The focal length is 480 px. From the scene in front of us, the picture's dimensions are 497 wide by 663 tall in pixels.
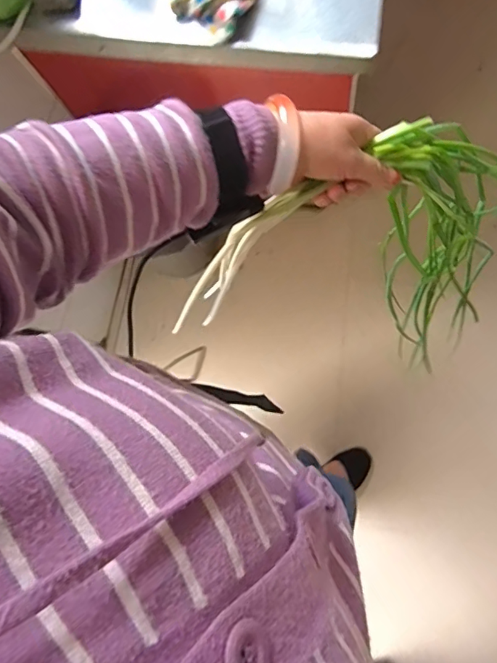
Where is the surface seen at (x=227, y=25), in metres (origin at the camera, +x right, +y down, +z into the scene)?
(-0.028, -0.410, 0.590)

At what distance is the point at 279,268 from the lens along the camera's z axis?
4.382 ft

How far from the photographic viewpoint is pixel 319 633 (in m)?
0.216

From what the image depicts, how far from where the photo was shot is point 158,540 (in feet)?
0.629

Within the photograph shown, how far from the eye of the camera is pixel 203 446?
0.222 metres

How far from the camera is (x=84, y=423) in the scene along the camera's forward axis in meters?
0.204

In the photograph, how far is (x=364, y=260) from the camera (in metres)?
1.289

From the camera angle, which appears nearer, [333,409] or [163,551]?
[163,551]

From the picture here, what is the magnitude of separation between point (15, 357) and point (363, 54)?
0.569 meters

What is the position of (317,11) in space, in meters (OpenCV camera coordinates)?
(0.094, -0.439, 0.586)

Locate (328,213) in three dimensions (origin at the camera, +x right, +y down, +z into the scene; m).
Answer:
(0.221, -0.323, 1.247)

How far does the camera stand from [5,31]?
653 millimetres

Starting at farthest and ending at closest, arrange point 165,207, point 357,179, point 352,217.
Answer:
point 352,217 → point 357,179 → point 165,207

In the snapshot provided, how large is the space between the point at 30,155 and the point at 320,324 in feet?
3.802

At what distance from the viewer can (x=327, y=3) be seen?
0.586 m

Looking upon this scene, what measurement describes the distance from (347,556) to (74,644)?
19.0 centimetres

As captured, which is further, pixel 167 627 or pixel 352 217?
pixel 352 217

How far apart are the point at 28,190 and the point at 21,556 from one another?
187mm

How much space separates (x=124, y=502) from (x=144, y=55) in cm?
65.7

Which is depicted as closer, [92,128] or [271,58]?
[92,128]

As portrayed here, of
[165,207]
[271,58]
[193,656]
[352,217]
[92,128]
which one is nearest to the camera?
[193,656]

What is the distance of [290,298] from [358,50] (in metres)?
0.846

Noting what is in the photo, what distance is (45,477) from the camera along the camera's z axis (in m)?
0.185
